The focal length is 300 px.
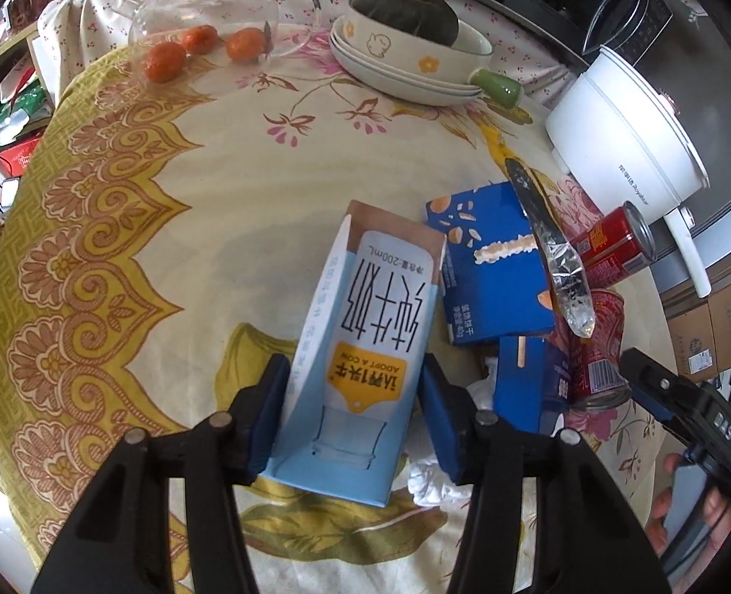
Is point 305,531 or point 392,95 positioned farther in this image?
point 392,95

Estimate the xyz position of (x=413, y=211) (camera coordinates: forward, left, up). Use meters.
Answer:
(0.189, -0.032, 0.056)

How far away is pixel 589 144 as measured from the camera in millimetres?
240

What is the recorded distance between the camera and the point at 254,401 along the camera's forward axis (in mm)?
82

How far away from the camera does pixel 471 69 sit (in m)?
0.19

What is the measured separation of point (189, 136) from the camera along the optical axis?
158mm

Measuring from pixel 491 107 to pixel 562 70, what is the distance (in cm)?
22.9

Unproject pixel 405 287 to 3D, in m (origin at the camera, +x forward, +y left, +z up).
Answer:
(0.117, -0.016, 0.004)

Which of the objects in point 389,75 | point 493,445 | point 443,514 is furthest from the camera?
point 389,75

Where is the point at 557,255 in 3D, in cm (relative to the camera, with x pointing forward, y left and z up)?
(14.8, -11.2, 2.3)

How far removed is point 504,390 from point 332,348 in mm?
80

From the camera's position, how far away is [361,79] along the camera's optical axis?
0.716ft

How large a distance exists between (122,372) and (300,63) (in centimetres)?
29.1

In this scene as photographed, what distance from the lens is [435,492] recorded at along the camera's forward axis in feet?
0.36

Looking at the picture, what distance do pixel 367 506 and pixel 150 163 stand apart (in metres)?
0.23

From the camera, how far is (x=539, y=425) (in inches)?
4.32

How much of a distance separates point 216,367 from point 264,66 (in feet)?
0.85

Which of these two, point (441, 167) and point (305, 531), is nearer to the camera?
point (305, 531)

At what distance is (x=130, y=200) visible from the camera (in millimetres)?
132

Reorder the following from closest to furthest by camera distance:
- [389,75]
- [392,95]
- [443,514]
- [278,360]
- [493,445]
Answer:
[493,445] < [278,360] < [443,514] < [389,75] < [392,95]

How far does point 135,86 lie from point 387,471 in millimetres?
335

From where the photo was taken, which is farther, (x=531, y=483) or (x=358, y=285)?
(x=531, y=483)

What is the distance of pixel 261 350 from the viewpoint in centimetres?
13.3
